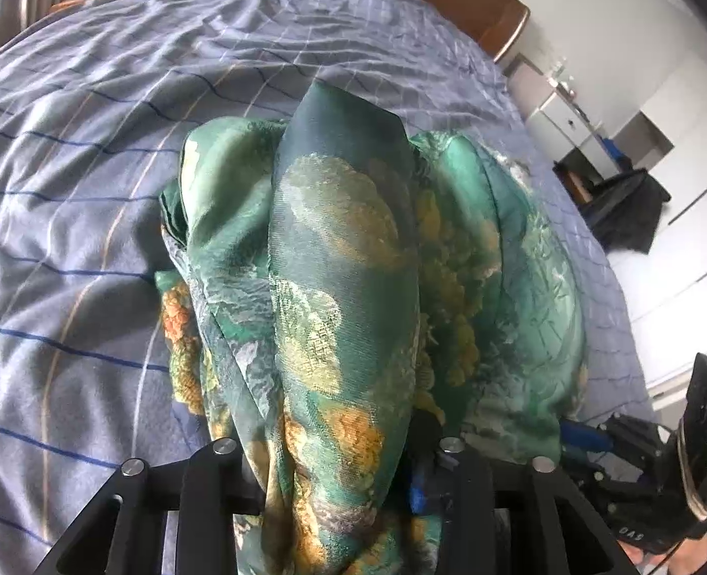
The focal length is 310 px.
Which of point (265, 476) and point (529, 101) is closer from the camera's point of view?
point (265, 476)

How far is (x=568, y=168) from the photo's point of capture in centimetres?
173.7

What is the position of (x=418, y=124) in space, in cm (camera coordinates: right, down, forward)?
(9.8, -24.2, 41.7)

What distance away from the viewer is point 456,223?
0.477 feet

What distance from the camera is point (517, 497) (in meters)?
0.062

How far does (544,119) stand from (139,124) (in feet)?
6.013

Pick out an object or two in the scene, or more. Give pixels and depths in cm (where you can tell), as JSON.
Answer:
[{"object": "blue-grey checked sheet", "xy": [55, 275]}, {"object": "large green silky garment", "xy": [345, 254], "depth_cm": 7.4}, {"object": "black bag", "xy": [629, 209]}]

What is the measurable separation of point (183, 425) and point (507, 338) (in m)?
0.169

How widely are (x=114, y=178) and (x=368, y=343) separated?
20.0cm

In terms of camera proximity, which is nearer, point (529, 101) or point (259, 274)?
point (259, 274)

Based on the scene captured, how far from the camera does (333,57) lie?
1.419 feet

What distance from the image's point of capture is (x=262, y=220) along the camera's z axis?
0.334ft

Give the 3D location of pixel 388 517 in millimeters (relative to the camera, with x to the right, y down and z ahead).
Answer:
(12, 68, 76)

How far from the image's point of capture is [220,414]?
9.4 centimetres

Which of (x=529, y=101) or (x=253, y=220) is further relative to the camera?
(x=529, y=101)

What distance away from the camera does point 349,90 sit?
35.9 cm

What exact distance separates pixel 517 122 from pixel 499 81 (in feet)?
0.839

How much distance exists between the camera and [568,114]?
4.024 feet
